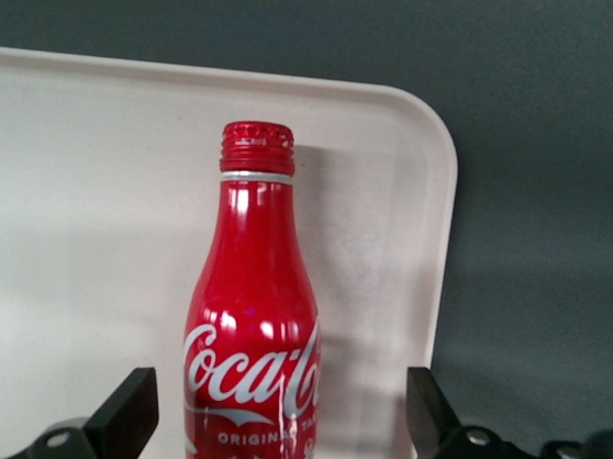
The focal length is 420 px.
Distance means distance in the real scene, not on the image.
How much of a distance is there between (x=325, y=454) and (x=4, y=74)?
229mm

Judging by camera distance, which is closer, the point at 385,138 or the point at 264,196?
the point at 264,196

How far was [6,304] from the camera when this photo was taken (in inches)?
7.75

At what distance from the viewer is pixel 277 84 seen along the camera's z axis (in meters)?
0.183

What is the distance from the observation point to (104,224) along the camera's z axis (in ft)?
0.634

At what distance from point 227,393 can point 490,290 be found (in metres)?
0.121

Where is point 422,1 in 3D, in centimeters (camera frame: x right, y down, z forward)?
(5.1, -10.0, 18.4)

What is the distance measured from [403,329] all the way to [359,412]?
0.042 metres

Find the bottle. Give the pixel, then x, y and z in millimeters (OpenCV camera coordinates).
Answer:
(249, 328), at (-18, 31, 133)

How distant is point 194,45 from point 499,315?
18.2cm

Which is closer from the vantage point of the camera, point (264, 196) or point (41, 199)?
point (264, 196)

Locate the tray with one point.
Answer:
(79,186)

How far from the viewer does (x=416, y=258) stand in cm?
18.6

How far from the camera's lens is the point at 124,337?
0.195m

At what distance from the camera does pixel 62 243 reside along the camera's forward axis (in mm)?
195

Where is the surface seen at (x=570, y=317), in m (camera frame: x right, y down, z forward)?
(0.116, 0.039, 0.185)

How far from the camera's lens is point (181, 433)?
19.5 centimetres

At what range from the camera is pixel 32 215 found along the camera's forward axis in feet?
0.639
